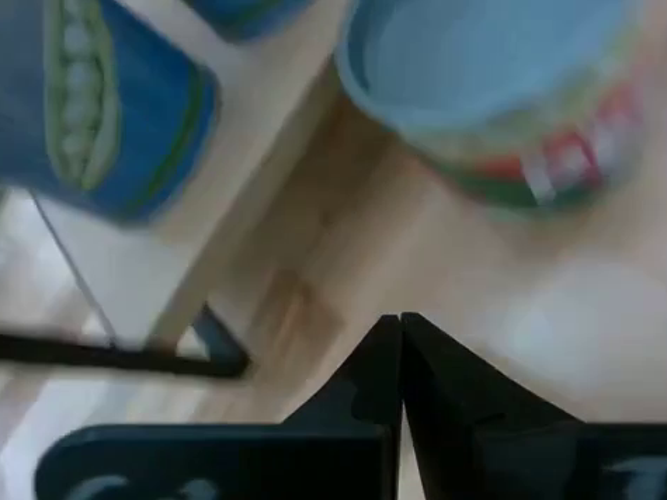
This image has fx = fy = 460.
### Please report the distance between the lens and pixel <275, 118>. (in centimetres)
The depth is 13.2 centimetres.

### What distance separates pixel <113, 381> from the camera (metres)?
0.214 metres or so.

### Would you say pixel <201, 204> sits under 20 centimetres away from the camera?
yes

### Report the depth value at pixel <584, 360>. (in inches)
Estimated at 4.2 inches.

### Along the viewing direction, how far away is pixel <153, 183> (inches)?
I'd estimate 5.4 inches.

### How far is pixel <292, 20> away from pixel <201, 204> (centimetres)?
Close to 6.3 centimetres.

